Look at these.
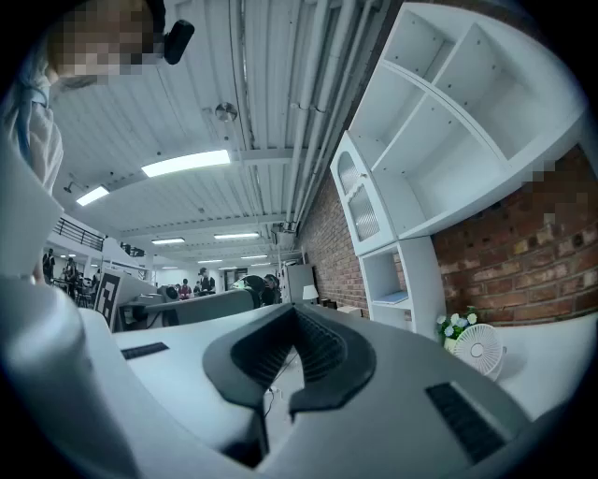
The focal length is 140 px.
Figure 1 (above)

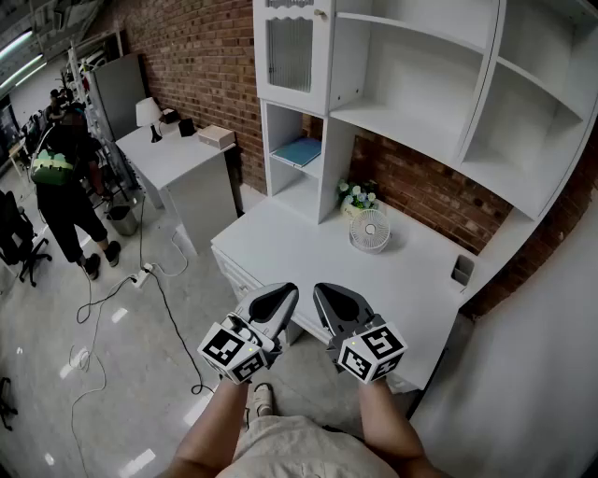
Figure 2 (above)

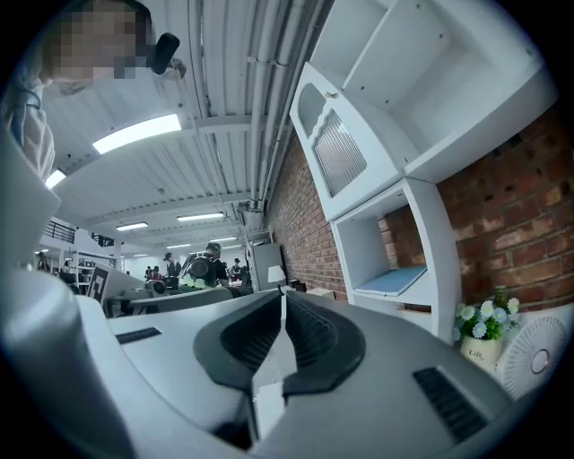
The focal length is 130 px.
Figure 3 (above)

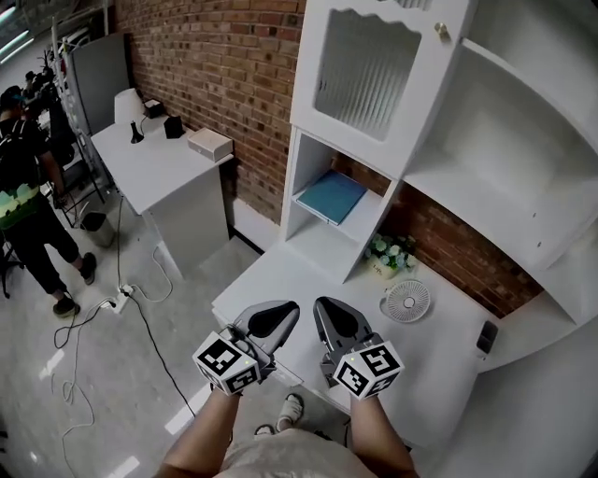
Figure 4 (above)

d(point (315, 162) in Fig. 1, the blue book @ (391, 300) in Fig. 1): 5.8 feet
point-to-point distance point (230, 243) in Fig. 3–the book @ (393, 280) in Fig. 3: 12.0 feet
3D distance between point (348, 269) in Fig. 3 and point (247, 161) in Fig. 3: 7.7 feet
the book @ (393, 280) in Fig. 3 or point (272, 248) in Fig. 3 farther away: point (272, 248) in Fig. 3
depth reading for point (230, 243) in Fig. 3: 11.5 feet
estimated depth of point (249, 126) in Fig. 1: 4.6 feet
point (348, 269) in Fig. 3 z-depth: 1.4 feet
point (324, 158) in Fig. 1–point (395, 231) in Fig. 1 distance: 5.2 feet
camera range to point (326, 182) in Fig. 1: 6.0 feet
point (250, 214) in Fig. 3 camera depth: 11.4 feet
